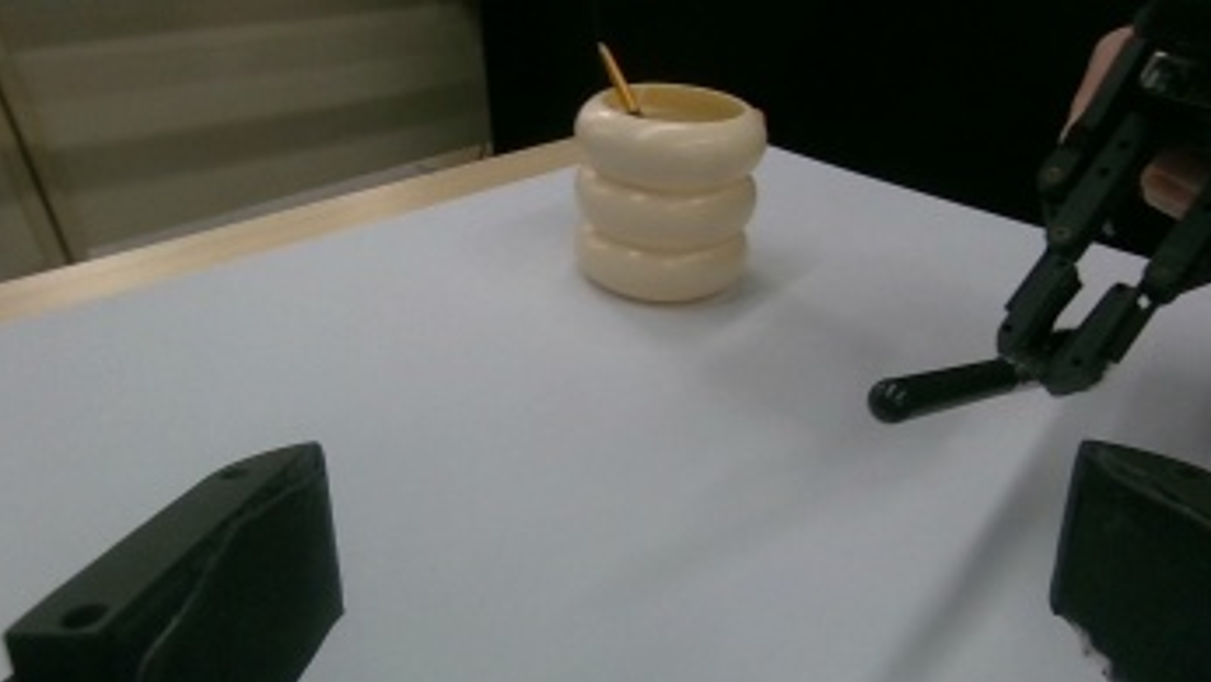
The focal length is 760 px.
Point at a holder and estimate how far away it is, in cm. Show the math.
Pixel: (670, 194)
Edge pixels: (578, 167), (753, 198)
Apparent size = √((753 − 578)² + (198 − 167)²) = 178 px
True size ≈ 9.8 cm
Distance = focal length × true size / apparent size = 760 × 9.8 / 178 = 41.8 cm
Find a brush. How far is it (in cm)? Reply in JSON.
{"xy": [939, 389], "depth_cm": 20.3}
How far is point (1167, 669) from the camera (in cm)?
7.6
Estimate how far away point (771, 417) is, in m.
0.350
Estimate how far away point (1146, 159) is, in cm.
25.2
